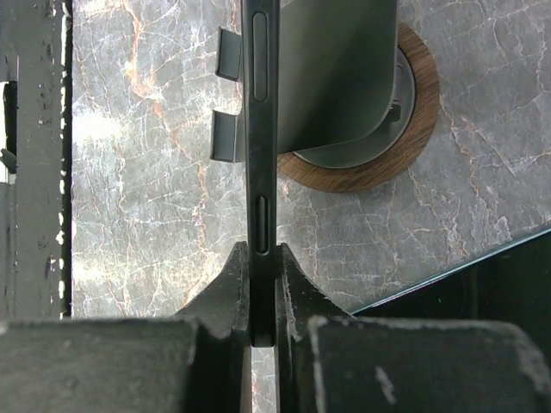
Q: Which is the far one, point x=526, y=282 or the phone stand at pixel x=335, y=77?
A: The more distant is point x=526, y=282.
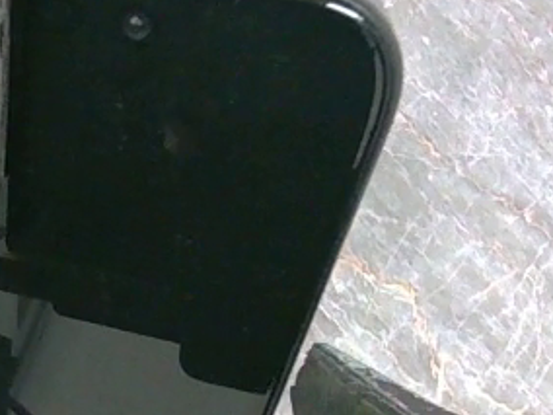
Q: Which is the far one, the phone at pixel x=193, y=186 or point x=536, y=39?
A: The more distant is point x=536, y=39.
